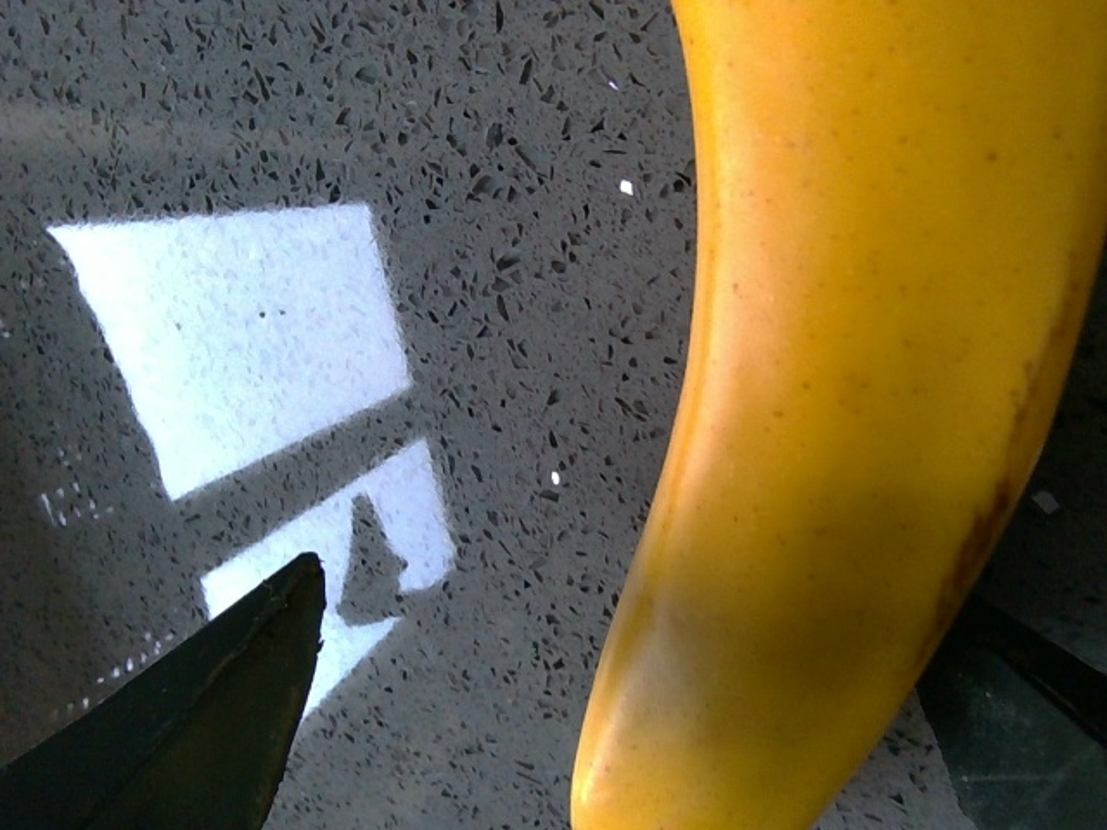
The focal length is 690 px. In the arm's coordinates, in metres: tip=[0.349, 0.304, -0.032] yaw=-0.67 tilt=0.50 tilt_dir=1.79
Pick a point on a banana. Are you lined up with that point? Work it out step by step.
Banana: pixel (846, 398)
Going straight down, the gripper lands at: (644, 533)
Offset right in the image ~ 0.029 m
Offset up in the image ~ 0.032 m
Image right, in the arm's axes = (cos(yaw), sin(yaw)) = (cos(-0.67), sin(-0.67)) = (0.784, -0.621)
Image up, in the arm's axes = (-sin(yaw), cos(yaw)) = (0.621, 0.784)
Move = offset right * image right + offset up * image up = 0.029 * (0.784, -0.621) + 0.032 * (0.621, 0.784) = (0.043, 0.007) m
New position = tip + move = (0.349, 0.304) + (0.043, 0.007) = (0.392, 0.311) m
Distance to move = sqrt(0.043**2 + 0.007**2) = 0.044 m
Lined up (within 0.02 m)? 0.044 >= 0.02, so no
